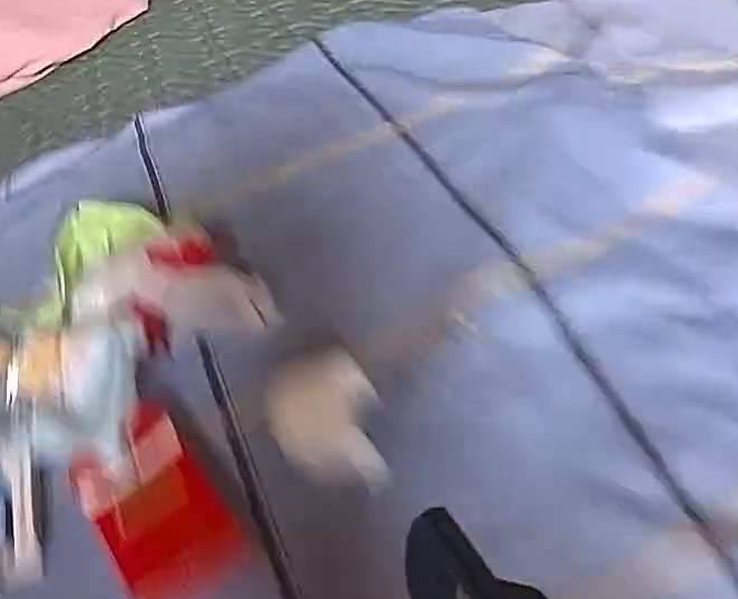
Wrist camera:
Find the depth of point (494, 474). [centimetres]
29.1 cm
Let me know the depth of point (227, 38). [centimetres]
62.0 cm
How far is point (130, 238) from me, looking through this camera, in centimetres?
36.6 cm
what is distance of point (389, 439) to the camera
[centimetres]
31.1 cm
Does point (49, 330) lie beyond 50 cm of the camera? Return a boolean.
false
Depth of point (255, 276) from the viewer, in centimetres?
39.7 cm
